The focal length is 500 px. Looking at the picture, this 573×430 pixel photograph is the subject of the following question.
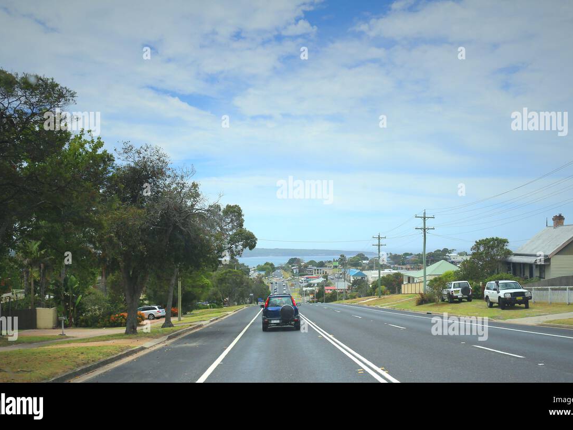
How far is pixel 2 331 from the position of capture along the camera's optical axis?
90.1 feet

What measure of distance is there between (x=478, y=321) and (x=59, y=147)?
77.6ft

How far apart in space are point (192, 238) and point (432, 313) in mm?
22931

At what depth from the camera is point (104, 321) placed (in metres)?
37.7

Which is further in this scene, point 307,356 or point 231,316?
point 231,316

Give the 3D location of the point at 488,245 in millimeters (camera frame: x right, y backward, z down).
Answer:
(21645, -53242, 3268)

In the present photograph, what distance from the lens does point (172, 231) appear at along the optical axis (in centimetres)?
2472

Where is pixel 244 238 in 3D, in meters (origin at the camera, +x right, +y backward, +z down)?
(-3.55, -43.16, 2.02)

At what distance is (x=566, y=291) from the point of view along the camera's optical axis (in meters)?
33.2

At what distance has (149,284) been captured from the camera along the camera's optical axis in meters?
54.3

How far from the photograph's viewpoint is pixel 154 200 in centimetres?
2567

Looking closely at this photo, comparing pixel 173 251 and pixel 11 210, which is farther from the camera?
pixel 173 251

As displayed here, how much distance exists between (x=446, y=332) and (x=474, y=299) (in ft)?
90.6

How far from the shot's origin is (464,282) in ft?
147

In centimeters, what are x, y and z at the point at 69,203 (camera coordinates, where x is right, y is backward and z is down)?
(-597, -1406, -30)

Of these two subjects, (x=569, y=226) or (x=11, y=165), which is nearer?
(x=11, y=165)

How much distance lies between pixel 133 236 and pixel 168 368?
10.9 m

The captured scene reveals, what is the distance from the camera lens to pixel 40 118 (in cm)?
1286

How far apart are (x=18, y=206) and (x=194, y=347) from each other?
26.8ft

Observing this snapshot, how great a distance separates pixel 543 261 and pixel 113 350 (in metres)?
41.4

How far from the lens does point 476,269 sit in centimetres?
5292
